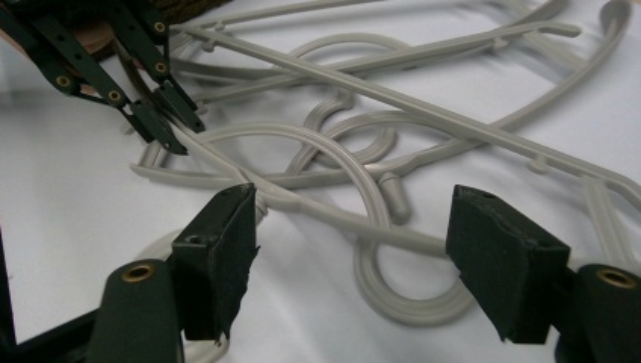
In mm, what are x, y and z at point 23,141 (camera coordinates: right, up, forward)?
(-243, 33, 268)

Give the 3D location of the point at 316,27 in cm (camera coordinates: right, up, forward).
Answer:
(-0.3, 14.7, 31.5)

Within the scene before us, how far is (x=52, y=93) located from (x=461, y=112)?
357 mm

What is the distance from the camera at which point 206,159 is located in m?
0.211

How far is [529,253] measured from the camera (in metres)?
0.067

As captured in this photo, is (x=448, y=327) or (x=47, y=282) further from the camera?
(x=47, y=282)

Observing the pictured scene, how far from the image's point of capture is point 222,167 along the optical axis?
20.6cm

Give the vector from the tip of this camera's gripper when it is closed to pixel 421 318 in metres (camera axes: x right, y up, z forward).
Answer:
(0.039, -0.058, 0.042)

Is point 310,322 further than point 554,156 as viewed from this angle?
No

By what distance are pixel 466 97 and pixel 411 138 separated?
57 millimetres

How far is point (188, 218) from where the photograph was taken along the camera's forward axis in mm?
206

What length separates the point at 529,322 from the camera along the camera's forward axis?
0.071 m

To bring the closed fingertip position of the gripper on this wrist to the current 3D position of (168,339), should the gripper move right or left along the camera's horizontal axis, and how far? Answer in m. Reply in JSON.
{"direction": "left", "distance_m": 0.032}

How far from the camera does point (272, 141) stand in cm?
23.5

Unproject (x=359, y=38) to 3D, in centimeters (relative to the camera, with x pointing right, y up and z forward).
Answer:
(3.3, 12.0, 27.6)

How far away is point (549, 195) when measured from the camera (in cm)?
18.6

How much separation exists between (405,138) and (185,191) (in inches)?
5.99

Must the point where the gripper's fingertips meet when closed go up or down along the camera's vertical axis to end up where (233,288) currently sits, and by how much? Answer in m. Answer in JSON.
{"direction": "down", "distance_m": 0.019}

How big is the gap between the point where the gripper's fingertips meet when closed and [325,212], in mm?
79

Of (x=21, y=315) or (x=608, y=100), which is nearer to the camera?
(x=21, y=315)

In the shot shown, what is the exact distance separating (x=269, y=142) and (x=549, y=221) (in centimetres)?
17.7

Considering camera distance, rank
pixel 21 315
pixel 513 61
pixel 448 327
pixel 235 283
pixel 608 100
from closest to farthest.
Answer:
pixel 235 283
pixel 448 327
pixel 21 315
pixel 608 100
pixel 513 61

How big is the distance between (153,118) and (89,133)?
116 millimetres

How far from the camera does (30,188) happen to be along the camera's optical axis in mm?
237

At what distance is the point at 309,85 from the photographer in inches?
10.40

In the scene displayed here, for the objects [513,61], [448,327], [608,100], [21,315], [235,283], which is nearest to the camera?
[235,283]
